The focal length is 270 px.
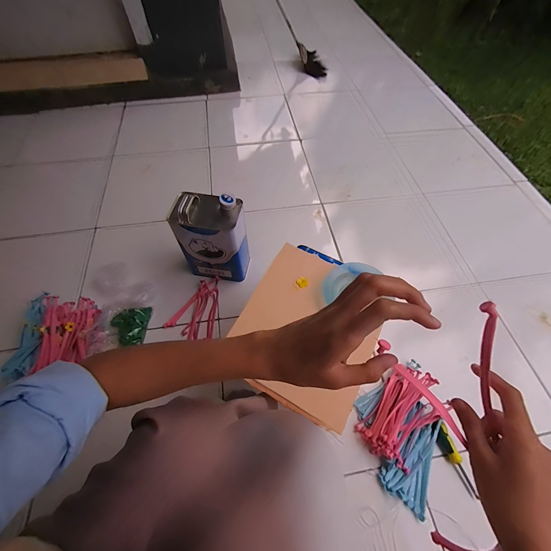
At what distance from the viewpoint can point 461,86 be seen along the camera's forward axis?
172.0cm

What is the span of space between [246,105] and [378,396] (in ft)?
4.763

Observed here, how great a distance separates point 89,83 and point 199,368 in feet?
4.573

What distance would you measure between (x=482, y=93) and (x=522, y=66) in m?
0.503

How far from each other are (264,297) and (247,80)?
1306mm

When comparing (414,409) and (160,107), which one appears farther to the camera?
(160,107)

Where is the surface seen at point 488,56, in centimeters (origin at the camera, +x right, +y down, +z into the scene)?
(148.3, -153.1, 187.8)

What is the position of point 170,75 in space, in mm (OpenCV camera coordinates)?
(-471, -898, 1207)

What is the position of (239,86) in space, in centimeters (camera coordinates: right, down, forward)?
(-17.7, -93.0, 132.7)

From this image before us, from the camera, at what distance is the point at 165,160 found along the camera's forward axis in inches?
39.63

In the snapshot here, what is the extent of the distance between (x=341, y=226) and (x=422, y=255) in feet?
0.964

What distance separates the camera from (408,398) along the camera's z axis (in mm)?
595

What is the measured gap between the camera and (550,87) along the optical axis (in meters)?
1.702

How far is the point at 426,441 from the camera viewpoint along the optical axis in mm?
584

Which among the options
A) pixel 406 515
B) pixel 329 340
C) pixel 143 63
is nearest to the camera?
pixel 329 340

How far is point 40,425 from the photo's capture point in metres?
1.024

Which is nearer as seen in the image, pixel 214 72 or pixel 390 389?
pixel 390 389

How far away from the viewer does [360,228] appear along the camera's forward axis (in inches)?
38.46

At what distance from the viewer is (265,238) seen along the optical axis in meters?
0.933

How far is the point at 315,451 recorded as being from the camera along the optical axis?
60.1 centimetres

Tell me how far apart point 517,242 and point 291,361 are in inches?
43.08

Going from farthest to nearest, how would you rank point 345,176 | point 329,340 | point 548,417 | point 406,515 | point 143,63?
point 143,63
point 345,176
point 548,417
point 406,515
point 329,340

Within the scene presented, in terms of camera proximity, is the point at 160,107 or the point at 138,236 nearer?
the point at 138,236
